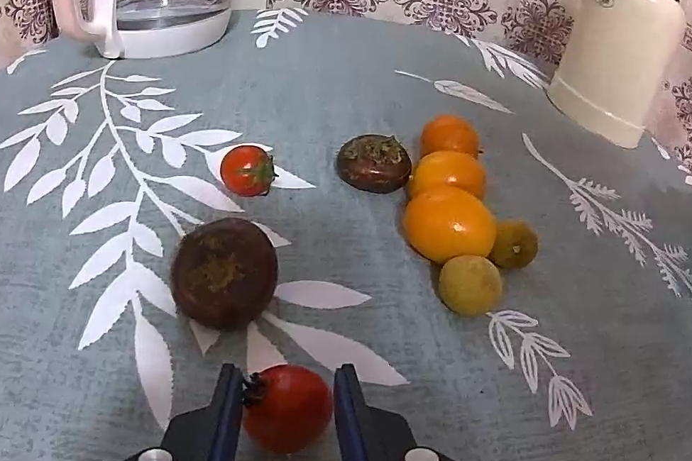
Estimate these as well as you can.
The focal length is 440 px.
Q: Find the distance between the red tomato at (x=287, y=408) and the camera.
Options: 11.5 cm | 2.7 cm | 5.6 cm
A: 11.5 cm
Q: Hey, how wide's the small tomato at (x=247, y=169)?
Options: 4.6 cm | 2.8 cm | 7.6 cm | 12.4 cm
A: 2.8 cm
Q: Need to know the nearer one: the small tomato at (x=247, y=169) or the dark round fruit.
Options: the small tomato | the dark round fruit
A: the dark round fruit
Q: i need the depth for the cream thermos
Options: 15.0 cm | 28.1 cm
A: 28.1 cm
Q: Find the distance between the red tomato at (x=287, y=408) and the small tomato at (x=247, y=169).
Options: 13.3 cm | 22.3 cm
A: 13.3 cm
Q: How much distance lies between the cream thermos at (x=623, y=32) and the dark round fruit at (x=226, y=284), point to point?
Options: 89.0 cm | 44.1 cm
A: 44.1 cm
